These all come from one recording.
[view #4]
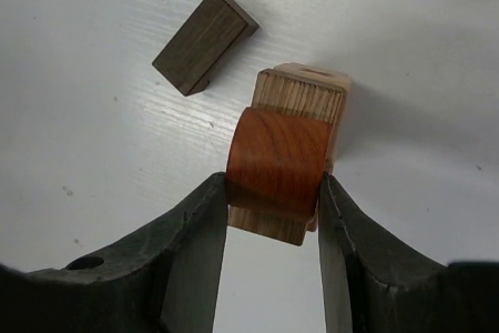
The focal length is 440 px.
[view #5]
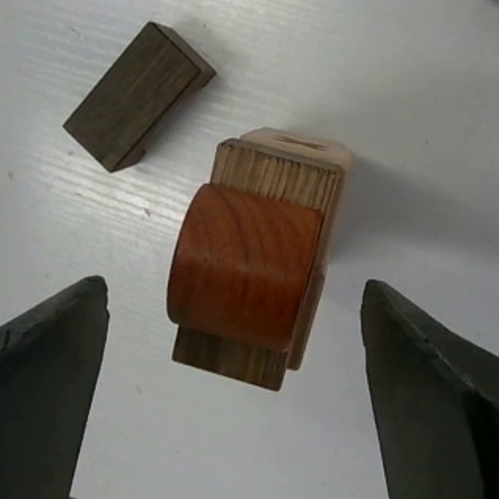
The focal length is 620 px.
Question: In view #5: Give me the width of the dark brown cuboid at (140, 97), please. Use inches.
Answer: Roughly 1.2 inches.

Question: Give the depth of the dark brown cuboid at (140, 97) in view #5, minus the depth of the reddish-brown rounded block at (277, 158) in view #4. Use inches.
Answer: 4.5 inches.

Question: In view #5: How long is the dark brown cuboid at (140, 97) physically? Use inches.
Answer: Roughly 2.4 inches.

